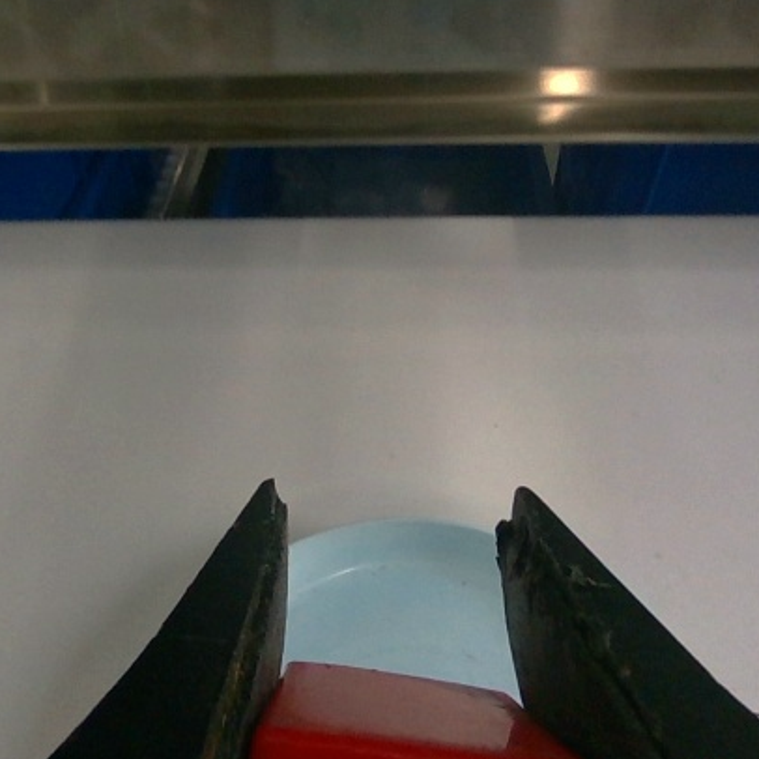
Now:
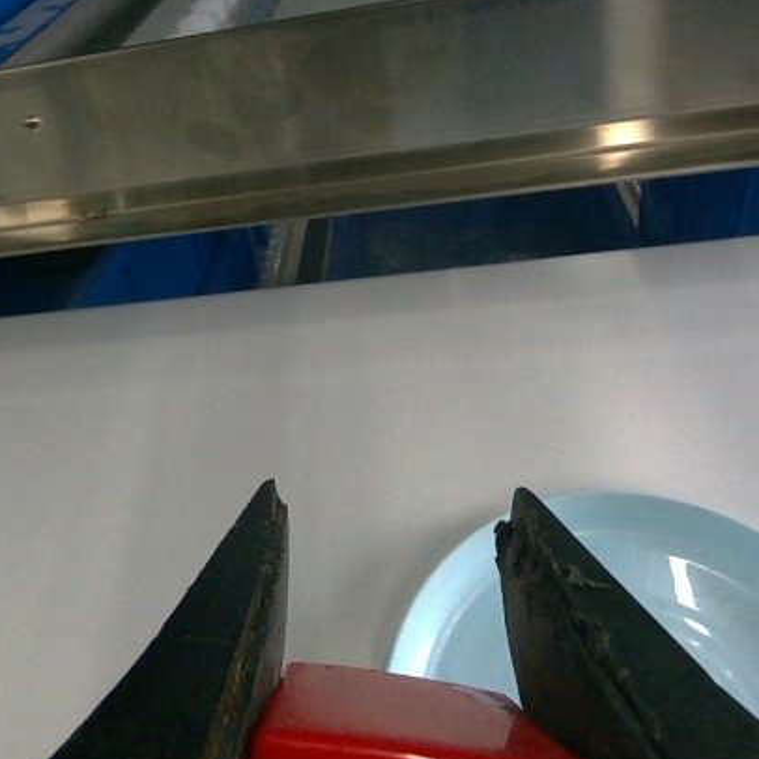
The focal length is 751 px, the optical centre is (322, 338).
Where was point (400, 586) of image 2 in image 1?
hidden
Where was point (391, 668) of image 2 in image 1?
hidden
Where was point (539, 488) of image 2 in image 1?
[360, 498]
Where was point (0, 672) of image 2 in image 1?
out of view
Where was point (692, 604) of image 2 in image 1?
hidden
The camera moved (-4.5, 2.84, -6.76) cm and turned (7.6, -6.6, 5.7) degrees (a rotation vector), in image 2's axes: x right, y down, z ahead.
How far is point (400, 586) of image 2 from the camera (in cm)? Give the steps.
Match in image 1: hidden, so can't triangulate
Depth ≈ 32.9 cm
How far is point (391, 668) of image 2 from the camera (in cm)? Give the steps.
Match in image 1: hidden, so can't triangulate
Depth ≈ 29.2 cm
